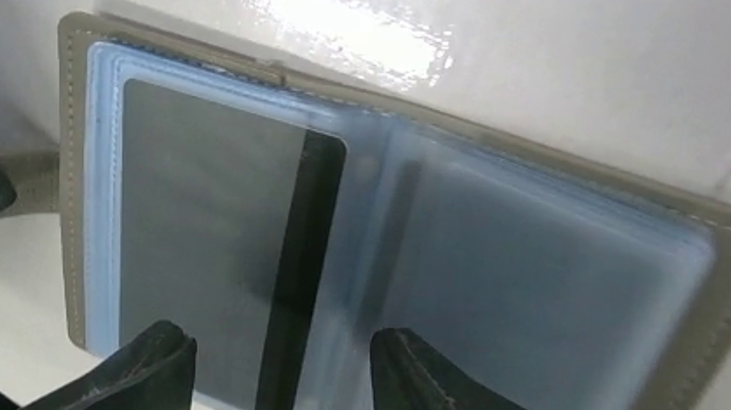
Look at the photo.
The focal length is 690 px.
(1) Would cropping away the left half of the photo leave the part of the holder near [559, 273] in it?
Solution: Yes.
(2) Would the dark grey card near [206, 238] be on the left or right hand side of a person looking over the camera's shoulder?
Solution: Left.
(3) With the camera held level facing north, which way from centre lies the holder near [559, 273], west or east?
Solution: East.
